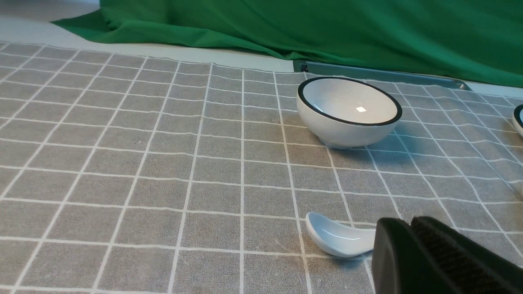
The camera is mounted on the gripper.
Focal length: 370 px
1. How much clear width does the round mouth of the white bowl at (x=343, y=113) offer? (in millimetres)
103 millimeters.
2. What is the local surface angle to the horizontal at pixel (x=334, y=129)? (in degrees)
68 deg.
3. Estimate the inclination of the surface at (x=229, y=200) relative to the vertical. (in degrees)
90 deg.
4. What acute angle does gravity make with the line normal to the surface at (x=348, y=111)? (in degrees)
44 deg.
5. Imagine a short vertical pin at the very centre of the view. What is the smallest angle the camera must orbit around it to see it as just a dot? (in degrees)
56 deg.
